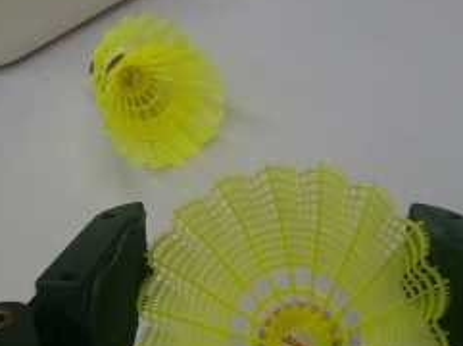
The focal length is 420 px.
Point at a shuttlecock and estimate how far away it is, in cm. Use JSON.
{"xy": [156, 75], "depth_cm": 24.2}
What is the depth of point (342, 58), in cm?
25.8
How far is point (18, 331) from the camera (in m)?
0.061
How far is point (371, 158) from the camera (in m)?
0.205
